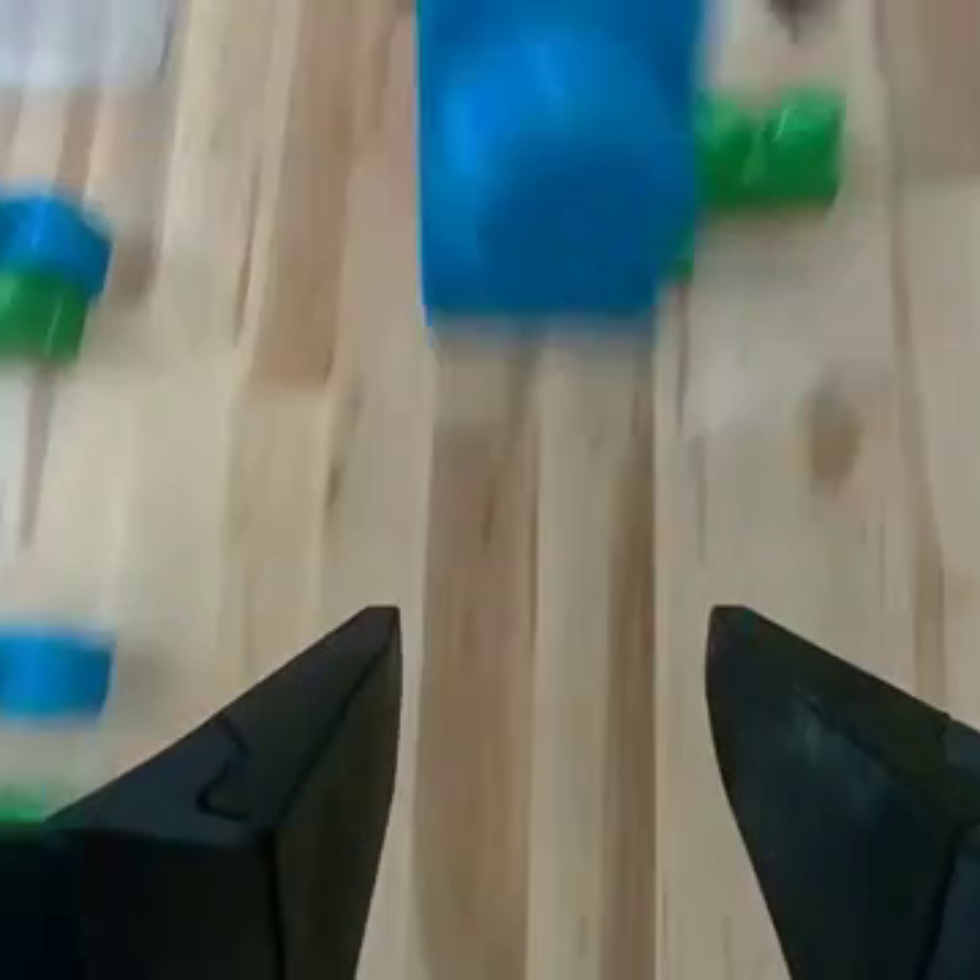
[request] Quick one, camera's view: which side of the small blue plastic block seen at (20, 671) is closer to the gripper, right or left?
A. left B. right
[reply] B. right
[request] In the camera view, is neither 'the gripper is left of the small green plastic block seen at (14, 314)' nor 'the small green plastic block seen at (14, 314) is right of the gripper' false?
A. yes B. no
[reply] B. no
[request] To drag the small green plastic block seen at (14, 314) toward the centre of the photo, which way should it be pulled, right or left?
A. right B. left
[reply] A. right
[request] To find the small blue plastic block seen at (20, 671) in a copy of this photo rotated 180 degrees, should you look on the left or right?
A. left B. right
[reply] B. right
